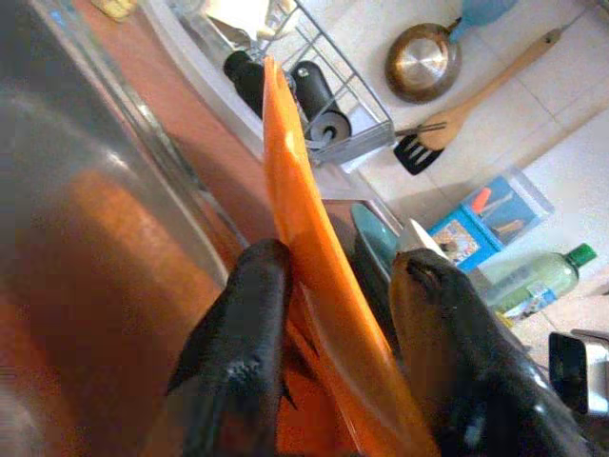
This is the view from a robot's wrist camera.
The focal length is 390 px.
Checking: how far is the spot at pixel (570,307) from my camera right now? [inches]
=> The z-distance from the camera to the spot at pixel (570,307) is 27.4 inches.
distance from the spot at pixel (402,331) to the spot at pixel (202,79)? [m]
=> The distance from the spot at pixel (402,331) to the spot at pixel (202,79) is 0.326 metres.
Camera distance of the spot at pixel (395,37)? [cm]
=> The spot at pixel (395,37) is at a depth of 75.8 centimetres.
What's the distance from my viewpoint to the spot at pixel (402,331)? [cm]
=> From where the picture was taken, the spot at pixel (402,331) is about 8.3 centimetres away.
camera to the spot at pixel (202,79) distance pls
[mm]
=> The spot at pixel (202,79) has a depth from the camera of 345 millimetres.
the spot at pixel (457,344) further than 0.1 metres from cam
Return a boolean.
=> false
